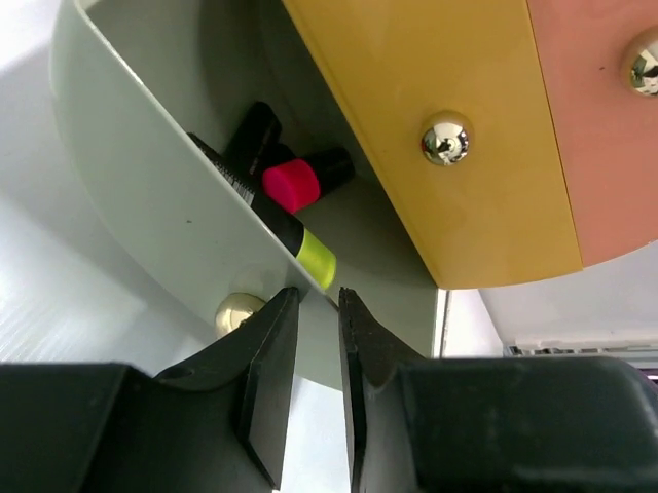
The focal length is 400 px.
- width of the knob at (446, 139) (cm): 1.9
